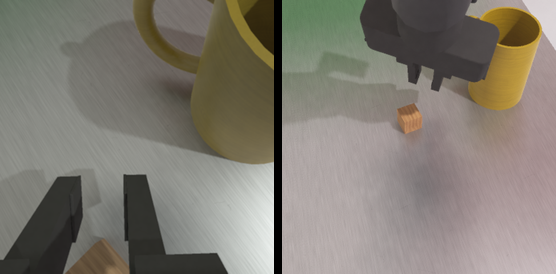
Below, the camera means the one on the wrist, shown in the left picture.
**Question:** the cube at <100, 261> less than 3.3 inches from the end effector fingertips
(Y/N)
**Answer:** Y

